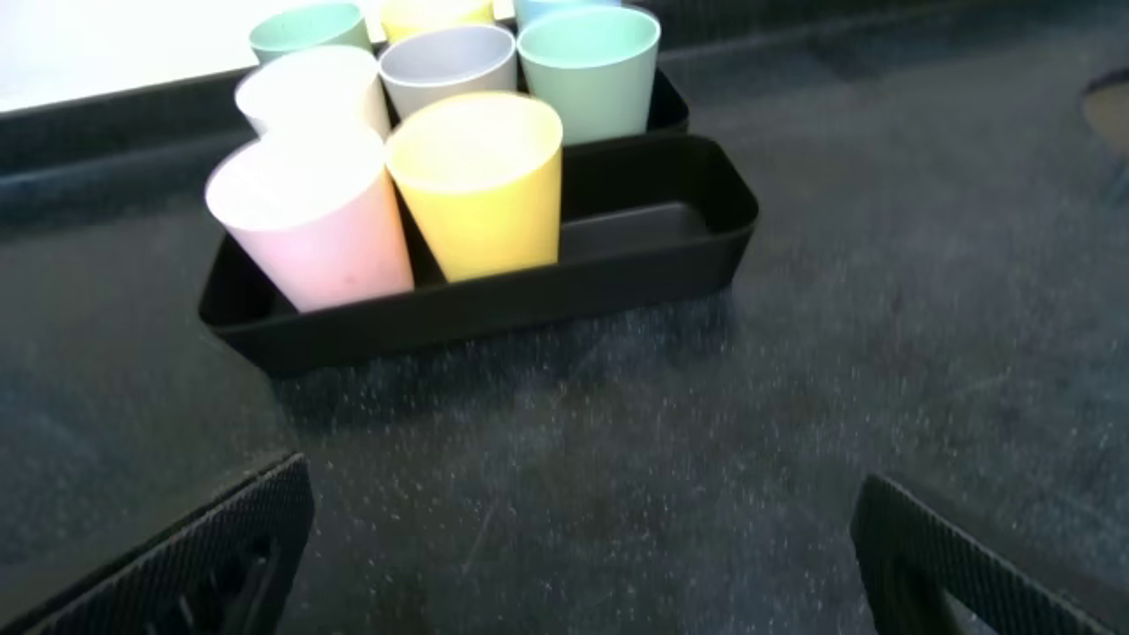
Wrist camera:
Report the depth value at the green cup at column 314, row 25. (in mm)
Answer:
about 383 mm
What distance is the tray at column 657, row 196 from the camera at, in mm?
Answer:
about 324 mm
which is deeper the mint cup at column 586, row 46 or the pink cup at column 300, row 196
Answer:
the mint cup
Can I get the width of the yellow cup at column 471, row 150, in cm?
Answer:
about 6.4 cm
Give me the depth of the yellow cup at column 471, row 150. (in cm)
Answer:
about 26.9 cm
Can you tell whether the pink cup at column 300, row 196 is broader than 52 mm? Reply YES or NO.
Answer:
YES
